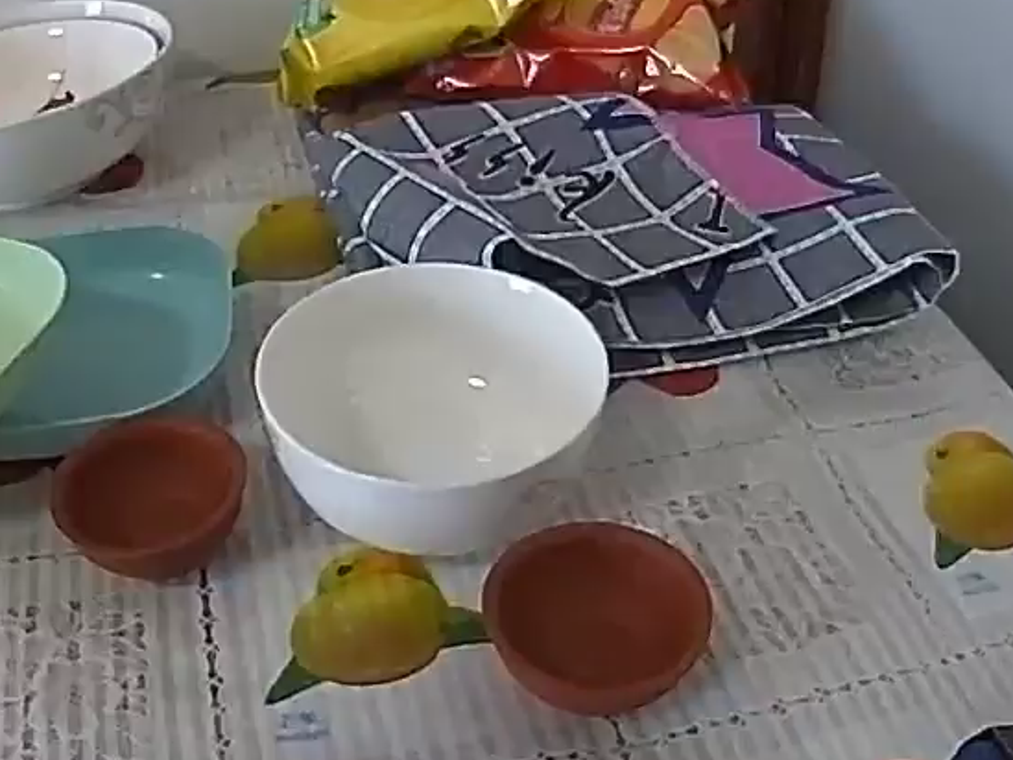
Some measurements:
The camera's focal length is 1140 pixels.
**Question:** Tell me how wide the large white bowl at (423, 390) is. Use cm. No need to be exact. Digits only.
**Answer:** 12

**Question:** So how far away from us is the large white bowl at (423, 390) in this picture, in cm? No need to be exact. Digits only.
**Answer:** 43

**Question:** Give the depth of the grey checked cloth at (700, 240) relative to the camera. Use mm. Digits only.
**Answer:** 506

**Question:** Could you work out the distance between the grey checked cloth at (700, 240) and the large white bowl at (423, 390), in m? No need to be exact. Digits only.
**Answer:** 0.16

